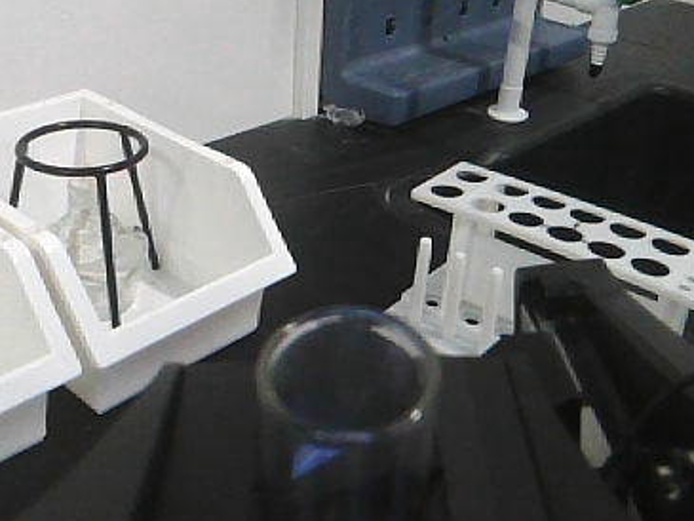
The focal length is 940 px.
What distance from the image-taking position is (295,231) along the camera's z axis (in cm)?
78.2

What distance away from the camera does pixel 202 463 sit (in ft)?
0.327

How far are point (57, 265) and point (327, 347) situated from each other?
1.450 ft

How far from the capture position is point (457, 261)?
63.3 centimetres

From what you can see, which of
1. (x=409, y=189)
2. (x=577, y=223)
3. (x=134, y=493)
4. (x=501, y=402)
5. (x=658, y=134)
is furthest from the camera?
(x=658, y=134)

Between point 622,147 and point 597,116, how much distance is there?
3.50 inches

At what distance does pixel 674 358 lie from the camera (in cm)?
21.6

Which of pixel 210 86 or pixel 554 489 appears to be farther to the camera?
pixel 210 86

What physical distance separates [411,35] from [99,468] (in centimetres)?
101.3

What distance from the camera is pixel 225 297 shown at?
587 mm

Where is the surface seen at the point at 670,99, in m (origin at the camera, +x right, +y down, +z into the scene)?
(0.405, -0.200, 1.167)

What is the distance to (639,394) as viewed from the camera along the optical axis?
0.739ft

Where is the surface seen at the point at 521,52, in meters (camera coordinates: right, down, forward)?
(0.189, -0.223, 0.997)

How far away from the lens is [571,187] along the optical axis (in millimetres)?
1076

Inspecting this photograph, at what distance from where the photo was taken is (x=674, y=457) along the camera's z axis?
0.653 feet

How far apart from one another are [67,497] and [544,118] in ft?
3.293

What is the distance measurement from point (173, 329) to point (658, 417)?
15.07 inches

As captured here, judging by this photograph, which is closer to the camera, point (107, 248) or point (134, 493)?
point (134, 493)

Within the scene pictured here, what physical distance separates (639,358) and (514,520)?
133 mm

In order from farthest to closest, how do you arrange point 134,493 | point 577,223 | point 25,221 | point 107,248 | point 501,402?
1. point 577,223
2. point 107,248
3. point 25,221
4. point 501,402
5. point 134,493

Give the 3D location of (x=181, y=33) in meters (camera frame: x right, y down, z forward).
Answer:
(-0.151, -0.208, 0.849)

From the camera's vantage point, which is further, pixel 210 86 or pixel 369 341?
pixel 210 86

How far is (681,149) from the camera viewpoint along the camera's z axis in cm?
118.0
